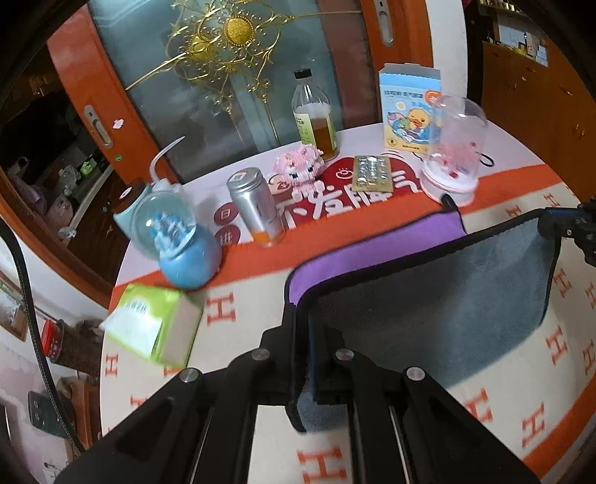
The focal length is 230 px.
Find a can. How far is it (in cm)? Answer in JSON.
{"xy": [251, 195], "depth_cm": 28.3}
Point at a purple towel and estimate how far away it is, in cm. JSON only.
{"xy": [439, 227], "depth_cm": 27.8}
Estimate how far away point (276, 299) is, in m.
0.292
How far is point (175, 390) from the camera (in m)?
0.056
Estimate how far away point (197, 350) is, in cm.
27.2
